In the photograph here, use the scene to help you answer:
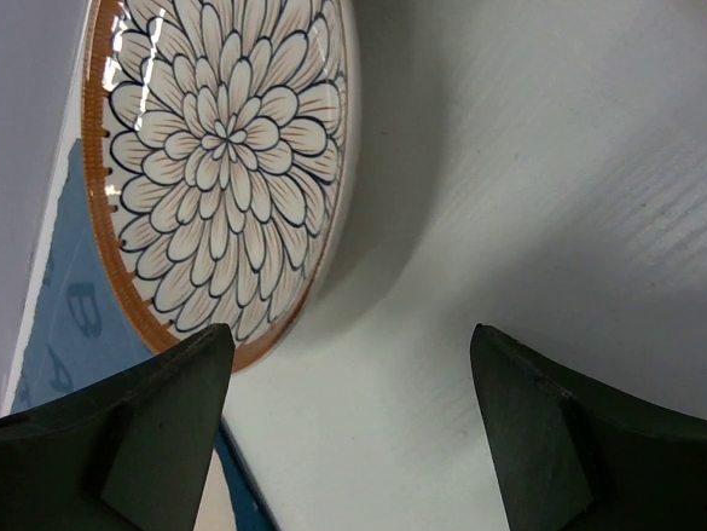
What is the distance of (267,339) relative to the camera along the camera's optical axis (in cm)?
16.8

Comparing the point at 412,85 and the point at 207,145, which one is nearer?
the point at 412,85

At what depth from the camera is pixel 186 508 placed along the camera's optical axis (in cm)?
10.9

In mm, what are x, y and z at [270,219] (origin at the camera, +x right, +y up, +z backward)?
(-36, 20, -204)

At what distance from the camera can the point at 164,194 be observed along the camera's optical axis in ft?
0.842

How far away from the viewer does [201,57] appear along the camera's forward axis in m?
0.229

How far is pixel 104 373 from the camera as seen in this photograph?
36.2 cm

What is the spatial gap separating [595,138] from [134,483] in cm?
13.1

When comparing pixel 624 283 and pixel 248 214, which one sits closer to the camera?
pixel 624 283

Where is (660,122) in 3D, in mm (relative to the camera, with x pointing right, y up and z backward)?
(74, 34, -114)

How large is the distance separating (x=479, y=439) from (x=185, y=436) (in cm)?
9.3

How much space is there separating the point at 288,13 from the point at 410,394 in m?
0.154

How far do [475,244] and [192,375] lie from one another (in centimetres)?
9.1

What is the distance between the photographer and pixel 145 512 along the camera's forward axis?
0.088 metres

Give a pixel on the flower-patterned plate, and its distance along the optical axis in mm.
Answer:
(214,151), 227 mm

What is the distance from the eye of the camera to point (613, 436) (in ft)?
0.217

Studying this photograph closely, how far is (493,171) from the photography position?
14.3 cm

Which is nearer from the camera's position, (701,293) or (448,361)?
(701,293)
